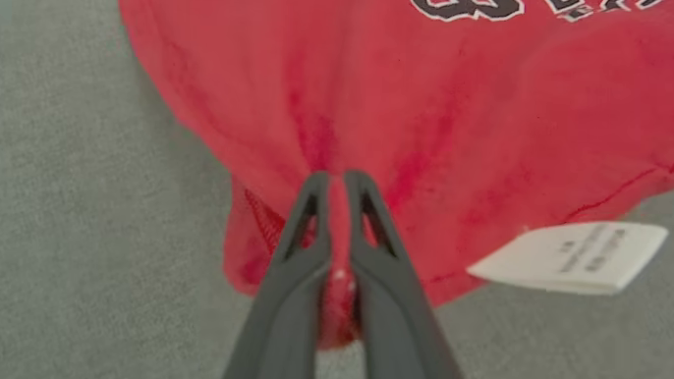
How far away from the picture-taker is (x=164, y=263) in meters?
0.218

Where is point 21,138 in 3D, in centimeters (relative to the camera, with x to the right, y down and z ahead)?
(-15.8, -2.5, 23.4)

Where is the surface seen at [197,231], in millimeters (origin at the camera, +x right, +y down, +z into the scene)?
(-64, 19, 224)

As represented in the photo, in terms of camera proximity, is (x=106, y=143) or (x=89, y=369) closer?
(x=89, y=369)

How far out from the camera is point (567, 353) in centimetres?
22.4

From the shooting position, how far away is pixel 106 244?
219mm

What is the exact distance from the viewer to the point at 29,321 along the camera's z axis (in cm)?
20.6

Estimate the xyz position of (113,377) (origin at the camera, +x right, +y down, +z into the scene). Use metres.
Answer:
(-0.092, 0.078, 0.202)

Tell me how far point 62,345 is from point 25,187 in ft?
0.254

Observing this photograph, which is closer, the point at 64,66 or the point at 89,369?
the point at 89,369

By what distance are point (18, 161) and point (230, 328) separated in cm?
13.3

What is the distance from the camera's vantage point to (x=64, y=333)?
206mm

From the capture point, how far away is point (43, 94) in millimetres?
244

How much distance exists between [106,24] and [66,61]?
1.28 inches

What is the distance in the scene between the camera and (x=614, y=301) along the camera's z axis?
23.4cm

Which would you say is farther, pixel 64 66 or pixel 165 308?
pixel 64 66

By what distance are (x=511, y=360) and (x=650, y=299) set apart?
0.080 m

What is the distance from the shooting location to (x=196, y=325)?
0.211m

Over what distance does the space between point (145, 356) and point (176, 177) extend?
0.266 ft

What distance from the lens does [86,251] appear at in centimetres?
21.7
